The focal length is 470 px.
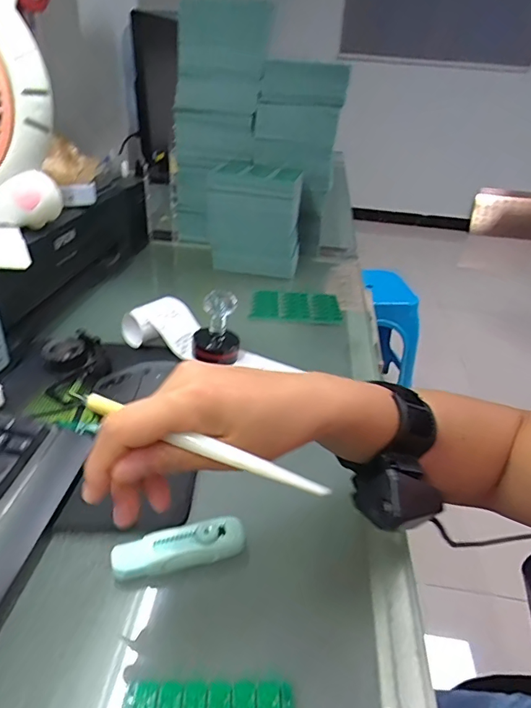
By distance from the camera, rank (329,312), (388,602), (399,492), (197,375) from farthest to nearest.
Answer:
(329,312), (388,602), (399,492), (197,375)

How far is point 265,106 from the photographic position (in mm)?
731

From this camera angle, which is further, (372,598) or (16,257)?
(16,257)

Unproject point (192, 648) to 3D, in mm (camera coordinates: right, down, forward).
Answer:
(-42, 171, 273)

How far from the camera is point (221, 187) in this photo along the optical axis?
2.275ft

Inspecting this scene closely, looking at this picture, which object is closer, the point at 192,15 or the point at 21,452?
the point at 21,452

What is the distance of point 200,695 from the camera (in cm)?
25.0

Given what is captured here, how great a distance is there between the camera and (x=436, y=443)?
32.1 cm

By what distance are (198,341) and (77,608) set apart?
11.55 inches

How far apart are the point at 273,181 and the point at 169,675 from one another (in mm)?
598

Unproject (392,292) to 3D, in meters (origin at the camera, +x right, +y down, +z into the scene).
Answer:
(0.387, -0.188, 1.426)

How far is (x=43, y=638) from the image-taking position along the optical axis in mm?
274

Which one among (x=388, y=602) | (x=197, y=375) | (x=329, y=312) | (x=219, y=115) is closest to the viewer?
(x=197, y=375)

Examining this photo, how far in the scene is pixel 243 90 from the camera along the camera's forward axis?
0.728m

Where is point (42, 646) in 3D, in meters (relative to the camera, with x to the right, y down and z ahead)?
(-0.128, 0.168, 0.271)

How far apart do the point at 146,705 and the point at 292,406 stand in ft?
0.567

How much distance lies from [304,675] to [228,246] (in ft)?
1.951

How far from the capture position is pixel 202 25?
2.234 feet

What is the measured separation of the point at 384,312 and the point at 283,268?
0.754m

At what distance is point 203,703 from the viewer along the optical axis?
0.246m

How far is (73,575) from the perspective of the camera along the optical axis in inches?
12.00

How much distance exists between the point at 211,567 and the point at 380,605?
0.115m

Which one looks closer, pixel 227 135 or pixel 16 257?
pixel 16 257
